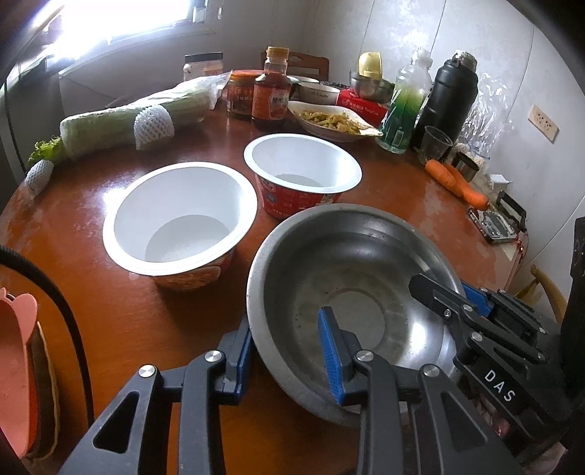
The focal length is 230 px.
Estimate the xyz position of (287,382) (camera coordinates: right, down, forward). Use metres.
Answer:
(-0.001, 0.054, 0.084)

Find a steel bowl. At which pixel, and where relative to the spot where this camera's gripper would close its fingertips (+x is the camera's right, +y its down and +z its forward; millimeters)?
(350, 255), offset (45, -34, 31)

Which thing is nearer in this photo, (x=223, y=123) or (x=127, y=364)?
(x=127, y=364)

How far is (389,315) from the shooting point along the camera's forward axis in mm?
149

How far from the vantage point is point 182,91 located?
262mm

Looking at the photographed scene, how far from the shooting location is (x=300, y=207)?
7.35 inches

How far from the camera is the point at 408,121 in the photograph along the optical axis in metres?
0.320

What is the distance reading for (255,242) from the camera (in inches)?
7.52

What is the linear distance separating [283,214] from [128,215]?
5.21 inches

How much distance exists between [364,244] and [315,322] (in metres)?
0.068

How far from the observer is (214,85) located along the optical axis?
279 mm

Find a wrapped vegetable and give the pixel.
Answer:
(100,131)

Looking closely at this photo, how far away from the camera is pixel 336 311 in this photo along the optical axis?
14.9 centimetres

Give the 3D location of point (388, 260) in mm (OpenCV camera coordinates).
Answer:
(75, 4, 159)

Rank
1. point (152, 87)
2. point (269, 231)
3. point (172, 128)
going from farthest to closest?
1. point (152, 87)
2. point (172, 128)
3. point (269, 231)

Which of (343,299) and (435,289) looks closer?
(435,289)

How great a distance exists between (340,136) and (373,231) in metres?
0.250

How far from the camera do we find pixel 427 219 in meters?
0.261

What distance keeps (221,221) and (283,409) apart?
15.5 cm
